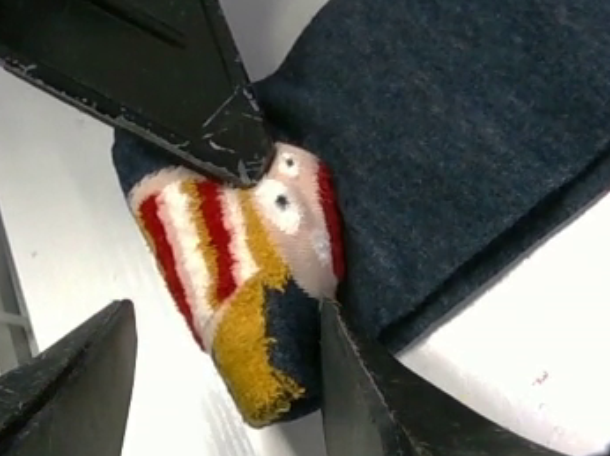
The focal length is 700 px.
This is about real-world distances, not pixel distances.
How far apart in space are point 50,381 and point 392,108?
4.28 inches

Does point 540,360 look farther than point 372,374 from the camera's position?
Yes

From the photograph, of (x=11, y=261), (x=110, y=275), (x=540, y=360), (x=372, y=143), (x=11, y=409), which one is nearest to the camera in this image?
(x=11, y=409)

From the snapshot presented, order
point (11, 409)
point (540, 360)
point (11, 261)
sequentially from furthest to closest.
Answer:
point (11, 261) → point (540, 360) → point (11, 409)

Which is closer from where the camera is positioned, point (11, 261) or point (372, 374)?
point (372, 374)

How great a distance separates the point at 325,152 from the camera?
177 mm

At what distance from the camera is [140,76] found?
153 mm

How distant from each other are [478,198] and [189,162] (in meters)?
0.07

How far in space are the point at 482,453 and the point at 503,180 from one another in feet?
0.30

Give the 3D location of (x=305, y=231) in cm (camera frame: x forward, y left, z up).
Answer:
(15.7, 0.0, -0.1)

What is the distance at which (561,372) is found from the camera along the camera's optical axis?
5.71 inches

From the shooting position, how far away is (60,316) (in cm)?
20.9

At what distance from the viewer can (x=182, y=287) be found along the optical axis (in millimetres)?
157

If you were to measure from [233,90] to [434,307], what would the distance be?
6.7 cm

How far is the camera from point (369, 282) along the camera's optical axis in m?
0.16

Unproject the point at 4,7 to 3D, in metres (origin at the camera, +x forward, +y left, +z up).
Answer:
(0.147, 0.066, 0.048)

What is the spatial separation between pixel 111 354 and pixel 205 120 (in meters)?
0.06

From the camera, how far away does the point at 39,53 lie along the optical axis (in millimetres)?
149

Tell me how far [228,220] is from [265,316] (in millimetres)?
24

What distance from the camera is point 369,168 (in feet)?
0.56

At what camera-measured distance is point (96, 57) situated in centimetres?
15.1

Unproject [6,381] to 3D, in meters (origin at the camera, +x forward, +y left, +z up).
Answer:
(0.097, 0.043, -0.022)
